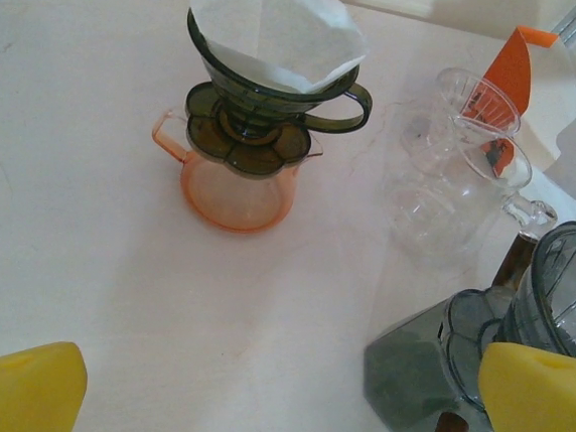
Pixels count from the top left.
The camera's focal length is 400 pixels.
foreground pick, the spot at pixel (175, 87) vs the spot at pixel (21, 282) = the spot at pixel (21, 282)
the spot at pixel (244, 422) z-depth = 0.27 m
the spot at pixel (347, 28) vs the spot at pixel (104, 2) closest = the spot at pixel (347, 28)
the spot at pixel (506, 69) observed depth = 0.49 m
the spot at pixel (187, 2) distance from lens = 0.51 m
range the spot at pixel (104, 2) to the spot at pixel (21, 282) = 0.35 m
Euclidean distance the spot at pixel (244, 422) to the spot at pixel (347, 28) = 0.27 m
